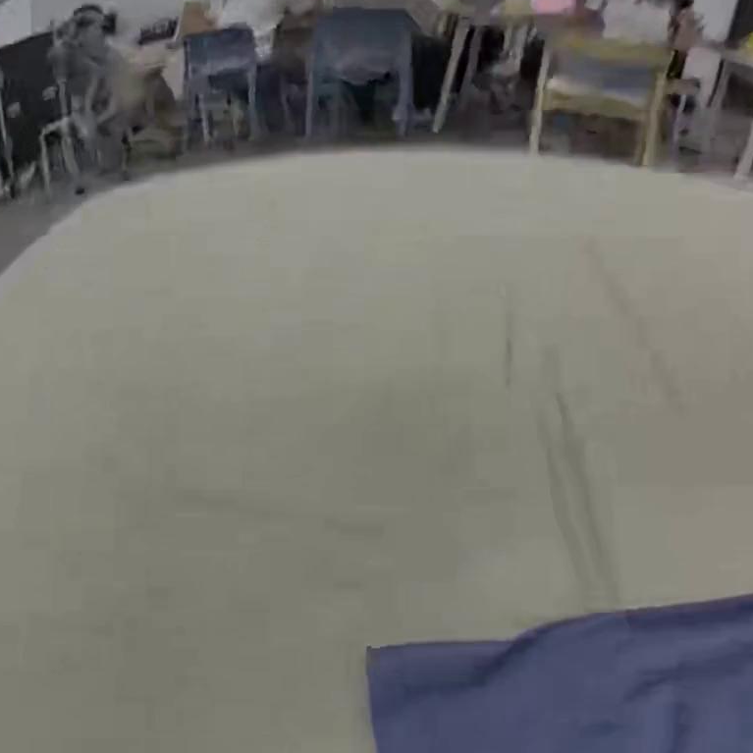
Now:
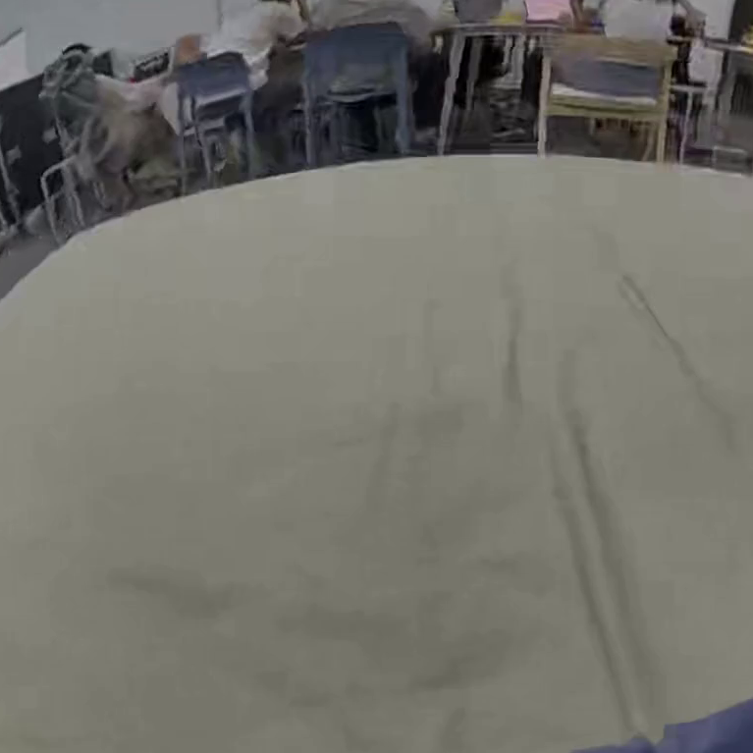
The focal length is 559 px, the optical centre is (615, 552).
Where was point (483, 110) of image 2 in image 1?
[480, 93]
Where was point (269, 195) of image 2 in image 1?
[267, 166]
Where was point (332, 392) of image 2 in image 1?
[348, 347]
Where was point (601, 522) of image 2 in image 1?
[569, 461]
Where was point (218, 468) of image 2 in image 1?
[248, 403]
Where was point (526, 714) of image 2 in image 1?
[503, 597]
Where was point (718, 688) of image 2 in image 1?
[655, 590]
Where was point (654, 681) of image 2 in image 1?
[604, 580]
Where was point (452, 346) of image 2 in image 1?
[451, 315]
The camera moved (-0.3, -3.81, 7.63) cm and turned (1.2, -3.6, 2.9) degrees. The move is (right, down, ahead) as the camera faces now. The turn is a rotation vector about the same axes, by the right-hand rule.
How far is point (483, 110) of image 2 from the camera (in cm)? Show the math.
Same point in image 1: (480, 93)
Lens distortion: too large to triangulate
Depth ~ 304.5 cm
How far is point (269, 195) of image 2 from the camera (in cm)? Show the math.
Same point in image 1: (267, 166)
Lens distortion: too large to triangulate
Depth ~ 67.2 cm
